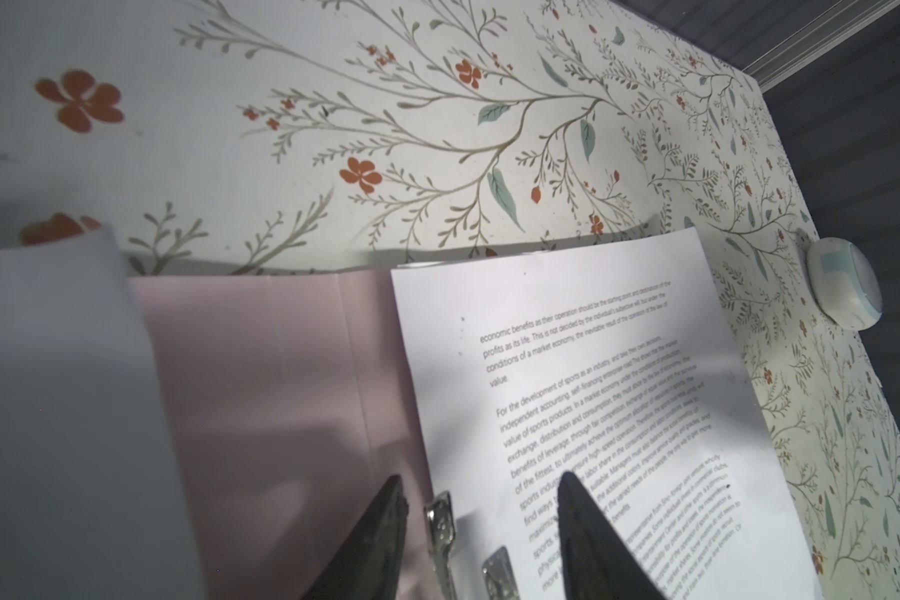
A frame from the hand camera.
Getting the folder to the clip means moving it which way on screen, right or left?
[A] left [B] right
[B]
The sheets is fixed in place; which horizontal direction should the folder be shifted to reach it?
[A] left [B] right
[B]
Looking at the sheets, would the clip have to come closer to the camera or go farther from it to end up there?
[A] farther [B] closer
[A]
